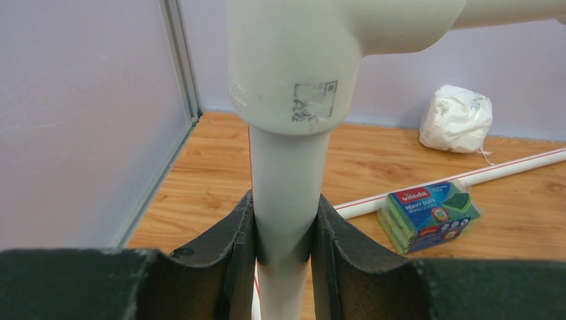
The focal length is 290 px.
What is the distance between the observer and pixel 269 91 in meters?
0.064

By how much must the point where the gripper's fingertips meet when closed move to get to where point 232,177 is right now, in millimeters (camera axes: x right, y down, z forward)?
(-102, 10, 390)

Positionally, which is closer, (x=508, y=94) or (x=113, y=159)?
(x=113, y=159)

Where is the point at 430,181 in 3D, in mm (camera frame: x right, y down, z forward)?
(272, 35, 546)

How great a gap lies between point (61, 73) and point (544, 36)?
31.34 inches

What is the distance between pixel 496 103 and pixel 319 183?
2.341ft

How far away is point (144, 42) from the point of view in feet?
1.685

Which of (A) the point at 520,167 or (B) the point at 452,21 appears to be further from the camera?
(A) the point at 520,167

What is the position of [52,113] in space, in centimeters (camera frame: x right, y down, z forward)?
(-28.7, -6.1, 34.6)

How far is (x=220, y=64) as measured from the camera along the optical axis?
0.646 metres

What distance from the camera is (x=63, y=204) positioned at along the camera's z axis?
1.228ft

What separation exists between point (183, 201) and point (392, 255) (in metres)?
0.469

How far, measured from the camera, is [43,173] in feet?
1.121

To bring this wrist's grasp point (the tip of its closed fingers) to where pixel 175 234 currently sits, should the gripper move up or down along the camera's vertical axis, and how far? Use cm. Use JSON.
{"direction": "down", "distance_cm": 9.4}

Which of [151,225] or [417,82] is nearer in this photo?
[151,225]

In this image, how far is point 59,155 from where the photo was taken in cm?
36.2

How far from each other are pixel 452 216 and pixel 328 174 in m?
0.222

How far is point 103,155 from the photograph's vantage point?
1.445ft

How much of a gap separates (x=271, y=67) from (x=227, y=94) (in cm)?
67.0

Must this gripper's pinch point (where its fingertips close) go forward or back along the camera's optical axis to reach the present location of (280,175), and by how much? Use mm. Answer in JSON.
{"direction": "back", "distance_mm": 64}

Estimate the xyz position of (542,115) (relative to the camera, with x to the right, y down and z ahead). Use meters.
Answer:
(0.569, -0.107, 0.637)

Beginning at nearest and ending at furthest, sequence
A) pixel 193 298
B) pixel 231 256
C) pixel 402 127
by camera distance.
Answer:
pixel 193 298 → pixel 231 256 → pixel 402 127

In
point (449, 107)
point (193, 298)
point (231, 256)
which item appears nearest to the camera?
point (193, 298)

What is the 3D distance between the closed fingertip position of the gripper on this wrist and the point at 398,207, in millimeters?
317

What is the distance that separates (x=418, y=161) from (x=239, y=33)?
594 mm

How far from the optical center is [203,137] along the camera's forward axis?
2.053 feet

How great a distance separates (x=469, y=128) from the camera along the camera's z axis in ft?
1.758
